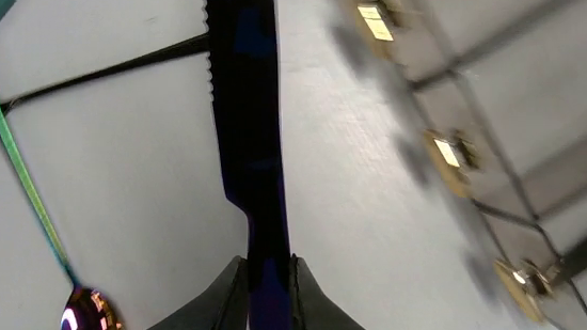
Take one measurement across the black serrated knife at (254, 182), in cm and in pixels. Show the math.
Actual size ≈ 1.8 cm
Edge pixels: (224, 185), (282, 181)
Apparent size = sqrt((282 - 224)^2 + (185 - 181)^2) = 58 px
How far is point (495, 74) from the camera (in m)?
0.236
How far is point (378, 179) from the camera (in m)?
0.247
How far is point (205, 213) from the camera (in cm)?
25.2
